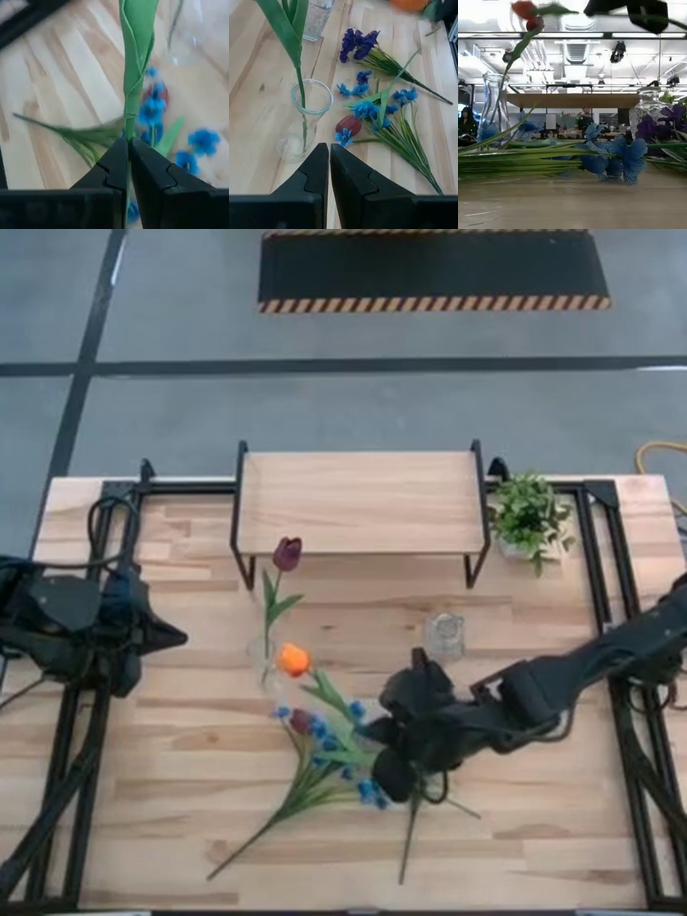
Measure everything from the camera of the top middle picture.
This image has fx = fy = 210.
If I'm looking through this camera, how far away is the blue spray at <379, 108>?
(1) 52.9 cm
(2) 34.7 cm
(2) 34.7 cm

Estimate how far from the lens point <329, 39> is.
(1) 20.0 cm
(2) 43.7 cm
(2) 43.7 cm

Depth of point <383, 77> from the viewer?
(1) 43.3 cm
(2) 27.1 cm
(1) 43.3 cm

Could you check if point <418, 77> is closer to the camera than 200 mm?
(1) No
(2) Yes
(1) No

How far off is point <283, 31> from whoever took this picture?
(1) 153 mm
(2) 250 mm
(1) 153 mm

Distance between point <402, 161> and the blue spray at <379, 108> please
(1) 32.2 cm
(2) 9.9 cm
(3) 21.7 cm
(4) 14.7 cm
(2) 9.9 cm

